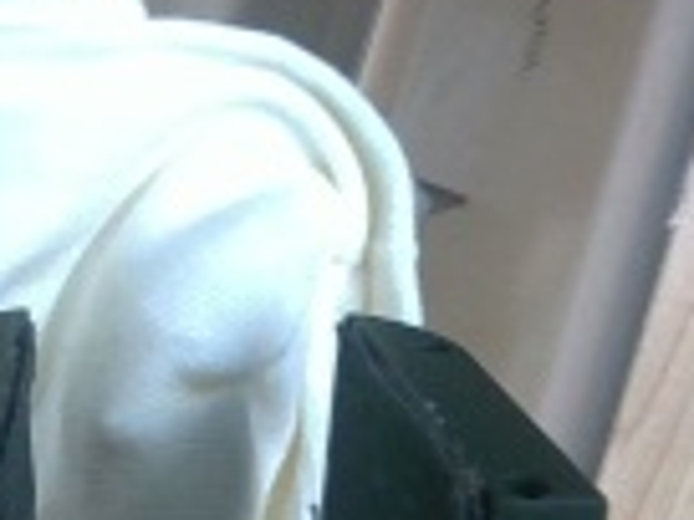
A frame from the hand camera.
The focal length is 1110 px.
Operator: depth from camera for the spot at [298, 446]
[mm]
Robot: Approximately 108 mm.
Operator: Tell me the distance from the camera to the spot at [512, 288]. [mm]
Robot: Approximately 132 mm.
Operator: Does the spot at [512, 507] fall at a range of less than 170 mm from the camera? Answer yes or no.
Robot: Yes.
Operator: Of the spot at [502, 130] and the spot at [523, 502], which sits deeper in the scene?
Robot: The spot at [502, 130].
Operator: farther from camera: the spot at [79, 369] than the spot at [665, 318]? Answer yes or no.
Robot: No.
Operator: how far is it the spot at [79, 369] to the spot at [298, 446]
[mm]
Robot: Approximately 22 mm.
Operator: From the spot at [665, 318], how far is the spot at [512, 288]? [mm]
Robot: Approximately 93 mm.
